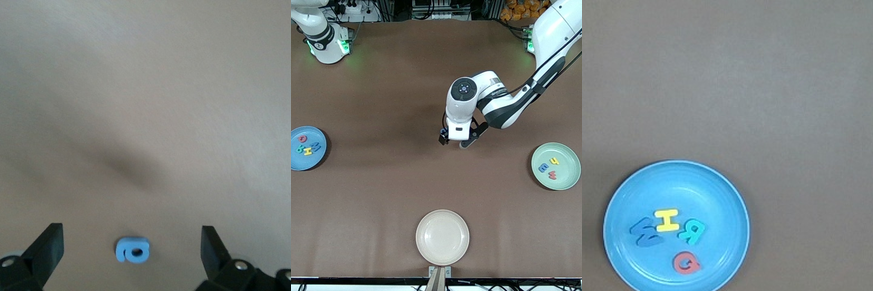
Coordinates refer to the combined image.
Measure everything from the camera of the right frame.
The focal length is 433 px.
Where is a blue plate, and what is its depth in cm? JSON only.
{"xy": [619, 250], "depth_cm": 59.6}
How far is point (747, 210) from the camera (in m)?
0.600
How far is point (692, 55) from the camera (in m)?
0.559
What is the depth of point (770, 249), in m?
0.612
